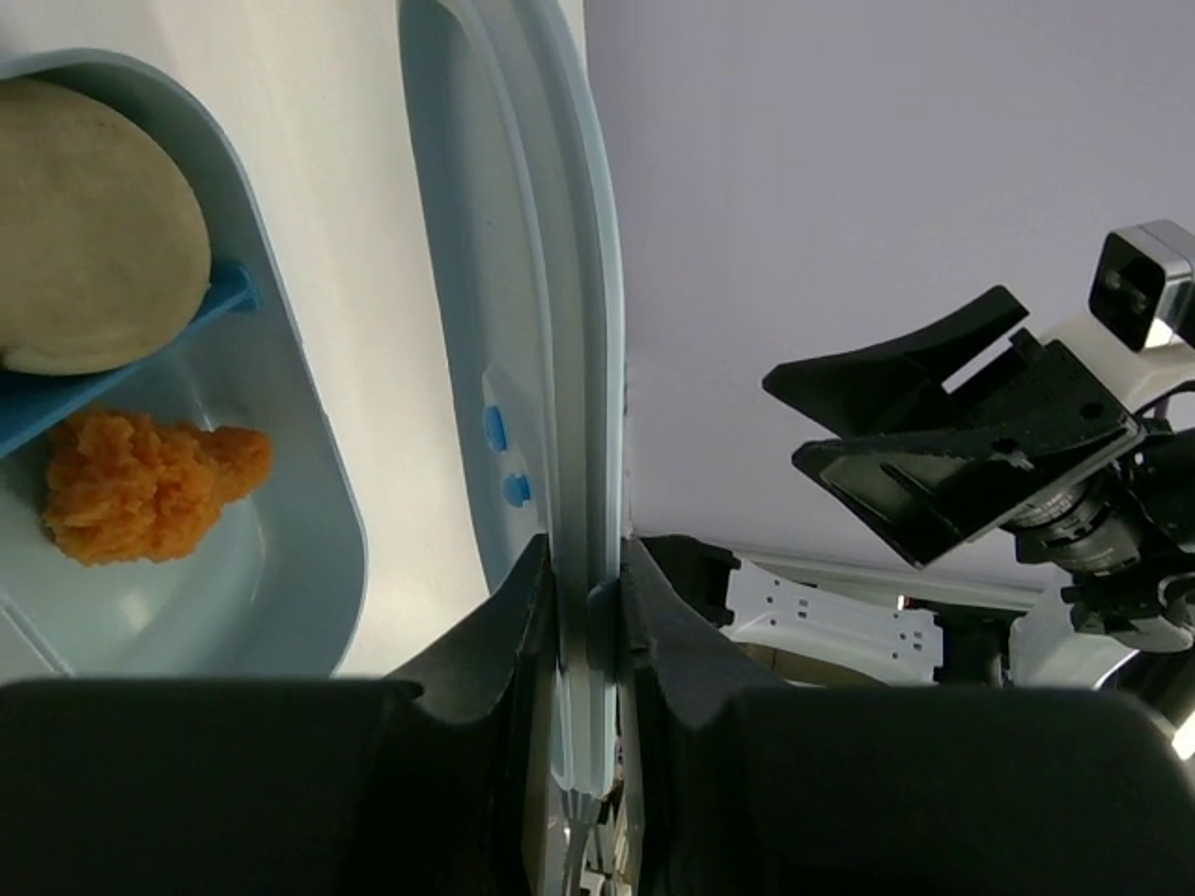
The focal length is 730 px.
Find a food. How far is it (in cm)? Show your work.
Pixel: (142, 486)
Endpoints: (46, 482), (236, 500)
Apparent size = √((236 − 46)² + (500 − 482)²) = 191 px
True size ≈ 4.8 cm
Distance from the camera = focal length × true size ÷ apparent size = 730 × 4.8 ÷ 191 = 18.3 cm
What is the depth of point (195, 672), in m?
0.24
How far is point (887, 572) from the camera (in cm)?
95.7
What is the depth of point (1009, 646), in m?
0.60
